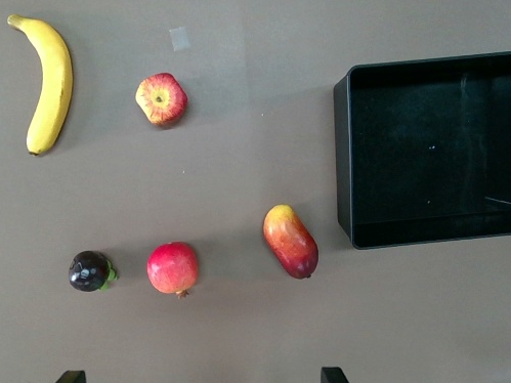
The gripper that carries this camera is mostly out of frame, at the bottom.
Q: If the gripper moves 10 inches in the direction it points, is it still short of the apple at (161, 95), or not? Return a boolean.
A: true
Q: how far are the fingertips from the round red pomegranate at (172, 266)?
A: approximately 16.5 inches
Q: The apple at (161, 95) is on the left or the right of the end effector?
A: left
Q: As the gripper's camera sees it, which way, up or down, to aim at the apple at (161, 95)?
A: up
